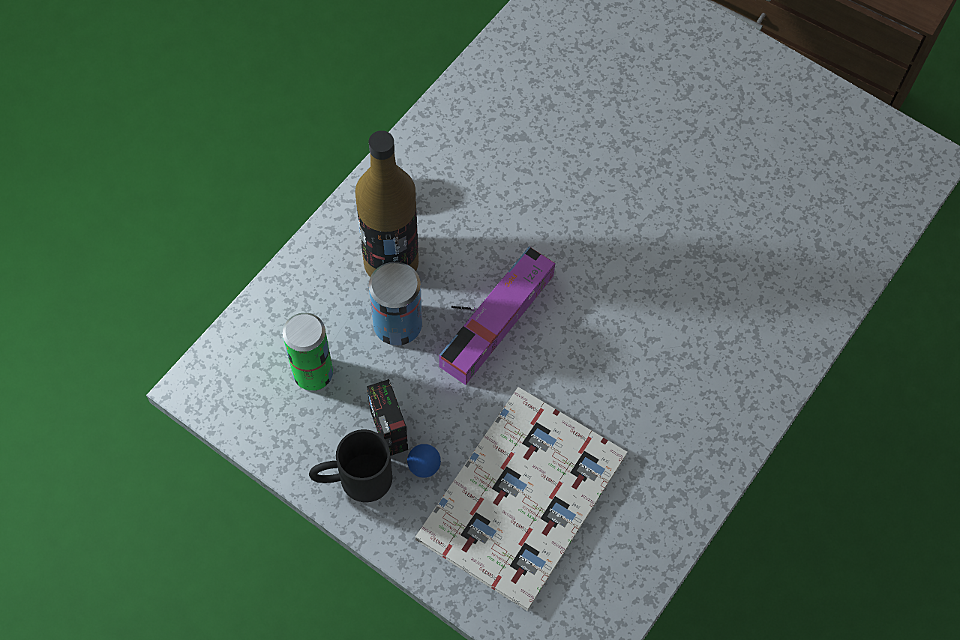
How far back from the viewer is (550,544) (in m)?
1.725

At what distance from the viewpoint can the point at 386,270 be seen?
5.787ft

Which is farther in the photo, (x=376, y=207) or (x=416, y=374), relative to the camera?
(x=416, y=374)

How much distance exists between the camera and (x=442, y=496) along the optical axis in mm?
1750

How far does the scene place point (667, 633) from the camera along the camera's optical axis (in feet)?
7.602

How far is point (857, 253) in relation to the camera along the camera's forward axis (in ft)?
6.324

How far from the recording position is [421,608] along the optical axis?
2.327 metres

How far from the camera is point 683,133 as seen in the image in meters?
2.008

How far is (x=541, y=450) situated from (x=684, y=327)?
27.0 centimetres

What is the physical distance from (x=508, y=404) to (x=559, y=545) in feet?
0.651

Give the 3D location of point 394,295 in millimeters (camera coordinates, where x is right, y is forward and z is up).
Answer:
(-108, 1749, 31)

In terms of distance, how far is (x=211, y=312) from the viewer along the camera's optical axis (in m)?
2.558

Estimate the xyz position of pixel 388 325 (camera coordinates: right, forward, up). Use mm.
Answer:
(-119, 1796, -7)

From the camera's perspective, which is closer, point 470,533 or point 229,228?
point 470,533

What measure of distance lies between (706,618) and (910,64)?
106.6cm

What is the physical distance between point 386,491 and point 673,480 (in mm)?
368
